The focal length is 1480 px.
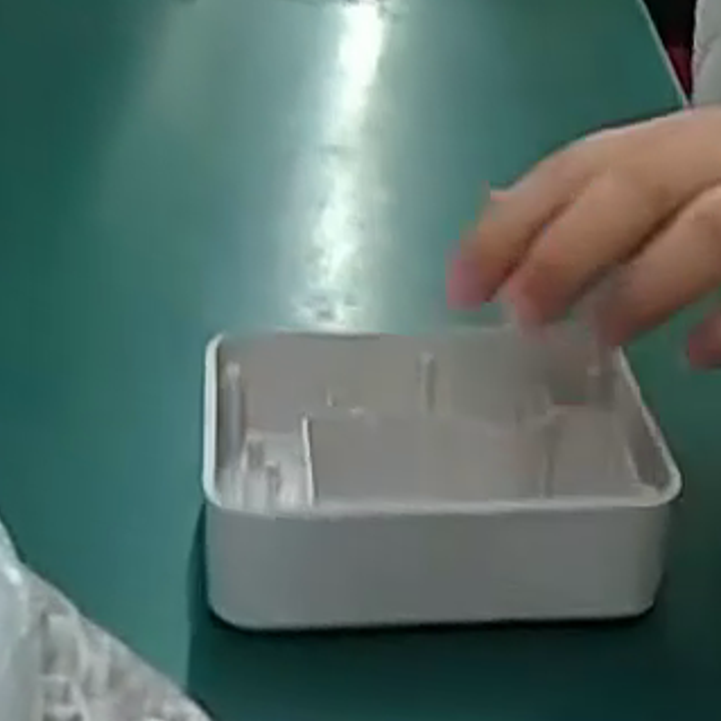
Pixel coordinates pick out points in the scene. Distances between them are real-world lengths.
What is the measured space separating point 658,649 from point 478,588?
5.9cm

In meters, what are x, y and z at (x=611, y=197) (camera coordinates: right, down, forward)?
(0.062, -0.040, 0.363)

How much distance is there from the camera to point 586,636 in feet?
1.325

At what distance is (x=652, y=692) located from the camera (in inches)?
16.19

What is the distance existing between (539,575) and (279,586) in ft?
0.225

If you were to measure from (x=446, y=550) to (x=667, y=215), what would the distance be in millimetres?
103

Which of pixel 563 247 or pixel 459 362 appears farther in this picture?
pixel 459 362

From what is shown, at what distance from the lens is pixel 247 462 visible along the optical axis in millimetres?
450

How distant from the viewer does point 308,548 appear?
37.9 centimetres

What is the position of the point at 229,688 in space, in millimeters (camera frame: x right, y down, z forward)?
(-35, 89, 404)

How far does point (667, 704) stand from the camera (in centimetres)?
41.1

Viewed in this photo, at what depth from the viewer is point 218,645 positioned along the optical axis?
398 millimetres

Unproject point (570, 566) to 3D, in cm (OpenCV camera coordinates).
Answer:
(5.6, 5.5, 39.0)

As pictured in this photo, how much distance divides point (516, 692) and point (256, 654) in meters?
0.074

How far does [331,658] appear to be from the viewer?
0.401m

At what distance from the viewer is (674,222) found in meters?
0.358

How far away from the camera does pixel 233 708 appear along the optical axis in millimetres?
408

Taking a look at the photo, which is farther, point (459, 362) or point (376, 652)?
point (459, 362)

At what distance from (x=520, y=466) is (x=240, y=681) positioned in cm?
9.9
